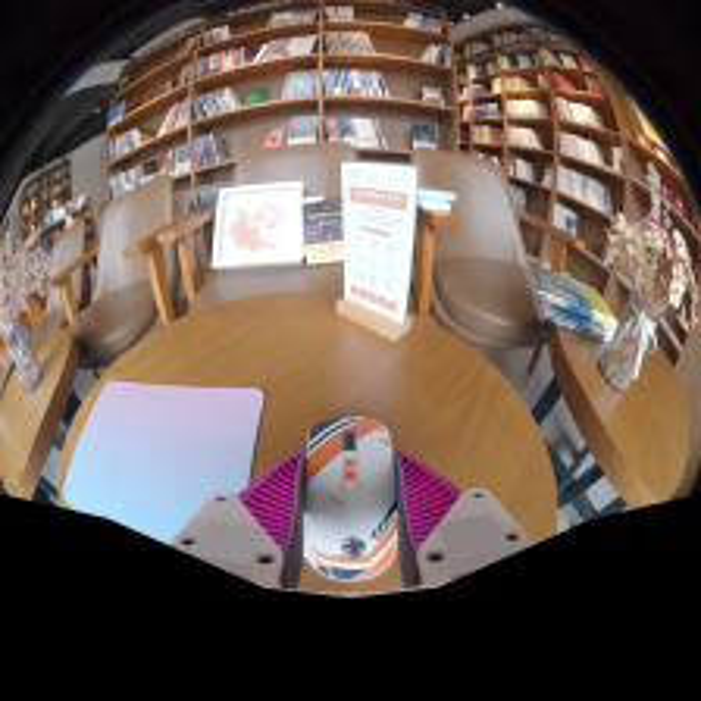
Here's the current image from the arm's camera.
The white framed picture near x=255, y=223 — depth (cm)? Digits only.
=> 76.9
